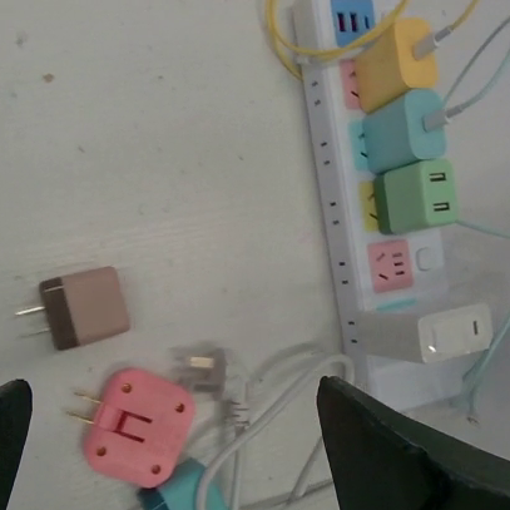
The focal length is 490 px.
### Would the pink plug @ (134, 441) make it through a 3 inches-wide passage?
yes

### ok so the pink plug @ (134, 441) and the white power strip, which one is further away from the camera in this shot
white power strip

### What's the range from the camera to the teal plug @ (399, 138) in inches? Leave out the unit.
11.7

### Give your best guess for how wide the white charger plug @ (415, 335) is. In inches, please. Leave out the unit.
1.2

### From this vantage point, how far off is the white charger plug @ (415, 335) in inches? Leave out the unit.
11.0

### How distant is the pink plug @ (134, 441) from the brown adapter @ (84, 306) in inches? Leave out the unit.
3.4

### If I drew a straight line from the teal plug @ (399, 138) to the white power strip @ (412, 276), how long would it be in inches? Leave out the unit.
3.8

